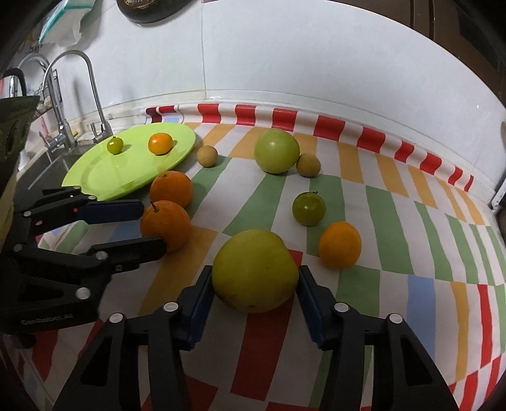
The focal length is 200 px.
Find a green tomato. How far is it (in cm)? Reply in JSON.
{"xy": [308, 208], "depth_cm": 15.0}
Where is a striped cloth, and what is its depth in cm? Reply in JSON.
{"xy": [395, 221], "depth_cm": 16.8}
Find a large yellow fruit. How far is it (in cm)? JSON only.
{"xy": [255, 273], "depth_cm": 9.0}
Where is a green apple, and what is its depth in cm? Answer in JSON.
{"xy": [276, 150], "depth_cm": 18.5}
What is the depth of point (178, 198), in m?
0.155
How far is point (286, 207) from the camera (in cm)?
17.7
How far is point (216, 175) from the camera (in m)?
0.208
